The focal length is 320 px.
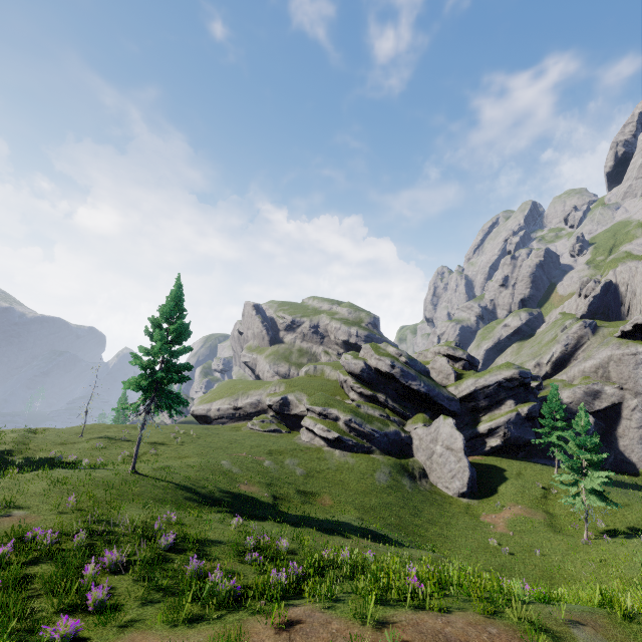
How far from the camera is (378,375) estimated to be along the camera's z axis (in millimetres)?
49250

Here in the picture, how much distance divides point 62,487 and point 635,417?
6506 cm

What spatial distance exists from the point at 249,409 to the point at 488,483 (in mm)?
36107

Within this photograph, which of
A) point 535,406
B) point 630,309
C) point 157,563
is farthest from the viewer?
point 630,309

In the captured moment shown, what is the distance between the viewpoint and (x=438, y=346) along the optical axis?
195ft

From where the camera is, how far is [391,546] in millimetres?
21766

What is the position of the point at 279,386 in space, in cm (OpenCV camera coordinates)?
(-729, 1150, 5619)

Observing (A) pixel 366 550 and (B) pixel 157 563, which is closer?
(B) pixel 157 563

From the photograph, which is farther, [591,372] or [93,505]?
[591,372]

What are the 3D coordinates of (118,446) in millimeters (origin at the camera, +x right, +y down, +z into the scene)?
(-20917, 13028, 33219)

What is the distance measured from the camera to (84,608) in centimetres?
916

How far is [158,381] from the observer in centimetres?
2508

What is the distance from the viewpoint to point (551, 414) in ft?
131

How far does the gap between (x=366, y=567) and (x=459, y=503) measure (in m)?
25.4

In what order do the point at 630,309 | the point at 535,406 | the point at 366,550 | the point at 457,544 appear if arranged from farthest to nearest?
the point at 630,309 → the point at 535,406 → the point at 457,544 → the point at 366,550

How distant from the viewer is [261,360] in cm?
7500

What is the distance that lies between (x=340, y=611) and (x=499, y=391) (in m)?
45.3

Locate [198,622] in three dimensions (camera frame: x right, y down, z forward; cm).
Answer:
(-332, 814, 867)

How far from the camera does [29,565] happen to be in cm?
1122

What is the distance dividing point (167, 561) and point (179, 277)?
20109 mm

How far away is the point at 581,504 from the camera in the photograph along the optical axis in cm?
2669

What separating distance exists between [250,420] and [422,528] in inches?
1281

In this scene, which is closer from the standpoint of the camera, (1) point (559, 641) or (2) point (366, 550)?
(1) point (559, 641)
